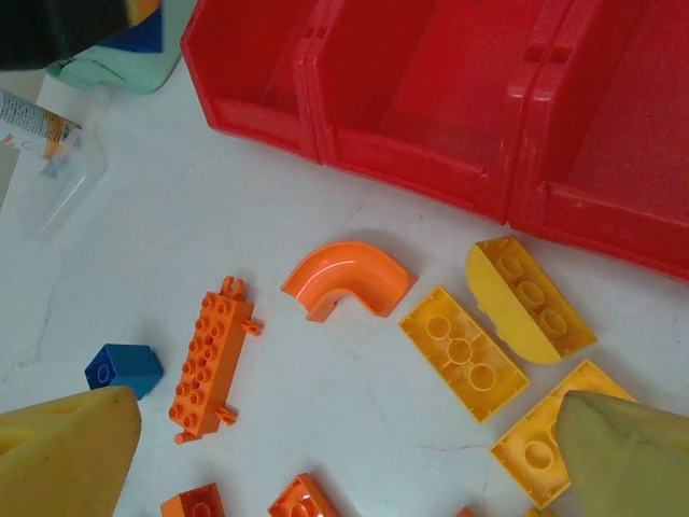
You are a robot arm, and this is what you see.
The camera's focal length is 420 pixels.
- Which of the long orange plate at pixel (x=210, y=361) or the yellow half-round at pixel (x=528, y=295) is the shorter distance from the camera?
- the yellow half-round
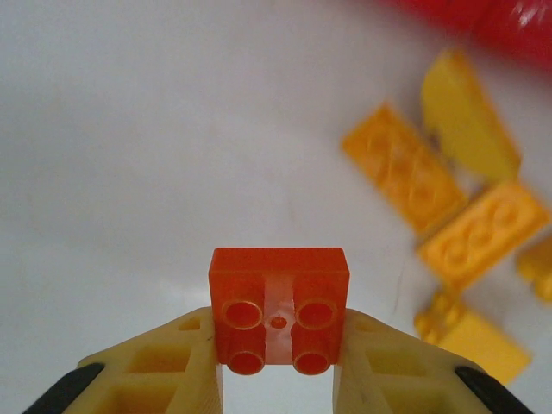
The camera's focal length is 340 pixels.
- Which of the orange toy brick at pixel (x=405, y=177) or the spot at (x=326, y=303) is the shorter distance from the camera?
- the spot at (x=326, y=303)
